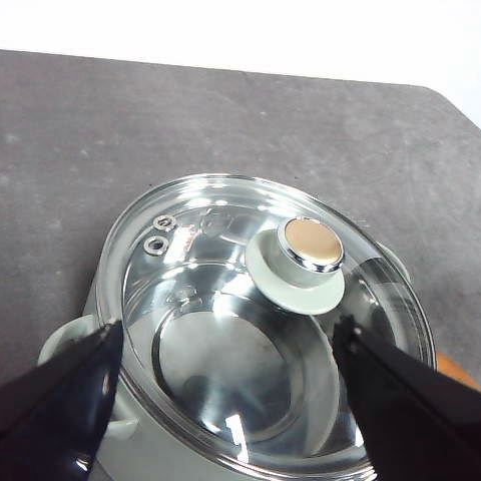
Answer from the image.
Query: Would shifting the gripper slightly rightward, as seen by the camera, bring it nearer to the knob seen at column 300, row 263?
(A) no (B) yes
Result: B
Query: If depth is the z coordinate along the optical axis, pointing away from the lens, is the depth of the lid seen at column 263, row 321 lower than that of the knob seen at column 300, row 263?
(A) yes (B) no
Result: B
